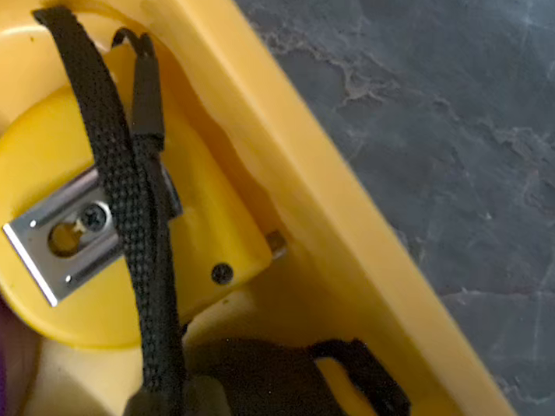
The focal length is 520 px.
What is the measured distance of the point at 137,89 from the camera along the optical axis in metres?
0.097

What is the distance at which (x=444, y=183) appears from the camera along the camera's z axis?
146 mm

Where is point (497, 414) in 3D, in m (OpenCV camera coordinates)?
(0.027, 0.024, 0.079)

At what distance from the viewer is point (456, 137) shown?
14.4cm

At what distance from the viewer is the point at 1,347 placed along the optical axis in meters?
0.105

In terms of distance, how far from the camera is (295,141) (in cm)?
6.7

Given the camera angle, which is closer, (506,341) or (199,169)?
(199,169)

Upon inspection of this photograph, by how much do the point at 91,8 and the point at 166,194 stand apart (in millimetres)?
48

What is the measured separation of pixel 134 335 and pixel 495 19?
4.44 inches

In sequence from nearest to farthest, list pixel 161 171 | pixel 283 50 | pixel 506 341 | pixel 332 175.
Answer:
pixel 332 175 < pixel 161 171 < pixel 283 50 < pixel 506 341

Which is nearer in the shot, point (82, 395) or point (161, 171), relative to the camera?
point (161, 171)

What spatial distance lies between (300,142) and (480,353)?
108 mm

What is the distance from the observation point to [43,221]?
101mm

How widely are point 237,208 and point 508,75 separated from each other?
0.080 m

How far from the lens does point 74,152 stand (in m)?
0.102

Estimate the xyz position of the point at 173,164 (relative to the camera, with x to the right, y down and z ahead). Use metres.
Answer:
(-0.021, -0.008, 0.104)

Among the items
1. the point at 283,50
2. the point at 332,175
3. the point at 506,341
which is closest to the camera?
the point at 332,175

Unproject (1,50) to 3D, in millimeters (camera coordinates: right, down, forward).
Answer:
(-67, -35, 113)

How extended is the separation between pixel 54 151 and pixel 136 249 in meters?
0.030

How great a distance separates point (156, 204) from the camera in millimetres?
92

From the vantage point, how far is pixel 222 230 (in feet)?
0.356

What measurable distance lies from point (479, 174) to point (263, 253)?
6.5 cm
